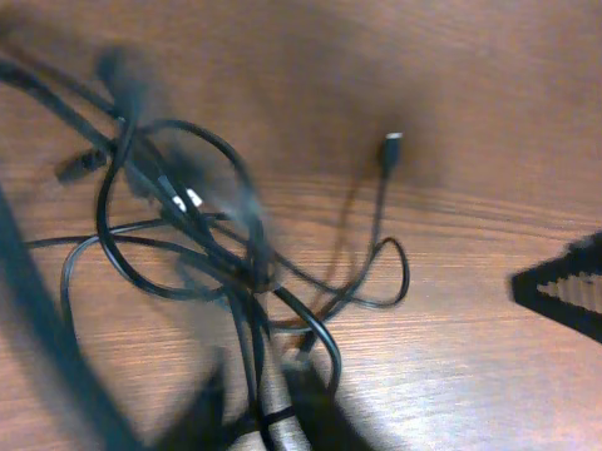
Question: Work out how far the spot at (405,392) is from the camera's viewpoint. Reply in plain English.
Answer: Approximately 30.2 centimeters.

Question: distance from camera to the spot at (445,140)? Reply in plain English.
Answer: Estimated at 34.8 centimeters.

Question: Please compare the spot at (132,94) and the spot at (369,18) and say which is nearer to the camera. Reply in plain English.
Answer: The closer one is the spot at (132,94).

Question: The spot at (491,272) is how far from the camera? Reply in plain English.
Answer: Depth: 35.7 centimeters.

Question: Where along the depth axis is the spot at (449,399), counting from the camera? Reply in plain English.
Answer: Its depth is about 32.1 centimeters.

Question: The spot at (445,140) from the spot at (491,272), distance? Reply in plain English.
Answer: That's roughly 11.9 centimeters.

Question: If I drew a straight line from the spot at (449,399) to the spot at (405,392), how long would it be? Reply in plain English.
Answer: 4.5 centimeters

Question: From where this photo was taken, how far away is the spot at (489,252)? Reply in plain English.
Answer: Maybe 35.9 centimeters.

